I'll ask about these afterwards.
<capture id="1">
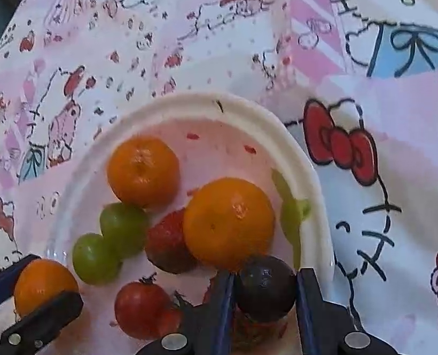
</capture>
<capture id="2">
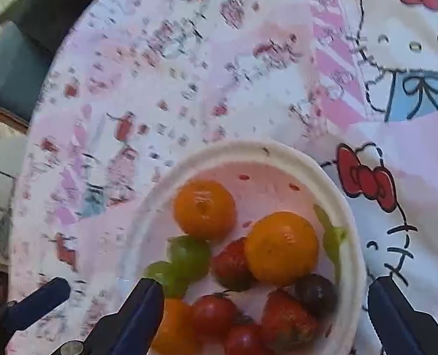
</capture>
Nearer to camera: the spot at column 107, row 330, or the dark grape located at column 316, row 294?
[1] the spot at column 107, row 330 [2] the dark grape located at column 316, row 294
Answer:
1
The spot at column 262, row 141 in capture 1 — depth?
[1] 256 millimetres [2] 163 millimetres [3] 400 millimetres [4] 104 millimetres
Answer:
2
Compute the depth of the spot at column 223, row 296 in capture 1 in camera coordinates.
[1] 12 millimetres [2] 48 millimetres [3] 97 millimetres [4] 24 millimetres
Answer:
3
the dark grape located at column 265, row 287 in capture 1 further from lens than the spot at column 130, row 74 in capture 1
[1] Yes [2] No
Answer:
2
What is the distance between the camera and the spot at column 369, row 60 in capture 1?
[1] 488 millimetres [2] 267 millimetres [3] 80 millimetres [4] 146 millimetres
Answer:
4
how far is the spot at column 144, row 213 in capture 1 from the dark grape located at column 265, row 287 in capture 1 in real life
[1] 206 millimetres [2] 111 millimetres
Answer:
2
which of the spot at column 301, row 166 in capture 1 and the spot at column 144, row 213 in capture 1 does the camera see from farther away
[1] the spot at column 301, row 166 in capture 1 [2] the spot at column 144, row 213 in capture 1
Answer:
2
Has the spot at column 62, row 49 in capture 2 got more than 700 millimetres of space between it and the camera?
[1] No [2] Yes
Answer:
1
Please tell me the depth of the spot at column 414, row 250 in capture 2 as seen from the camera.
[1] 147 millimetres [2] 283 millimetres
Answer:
1
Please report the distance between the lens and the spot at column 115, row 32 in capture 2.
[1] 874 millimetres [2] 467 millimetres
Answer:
2
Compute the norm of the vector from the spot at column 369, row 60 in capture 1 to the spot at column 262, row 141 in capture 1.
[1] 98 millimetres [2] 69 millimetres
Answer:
2
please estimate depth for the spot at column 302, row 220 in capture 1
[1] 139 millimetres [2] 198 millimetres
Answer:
1
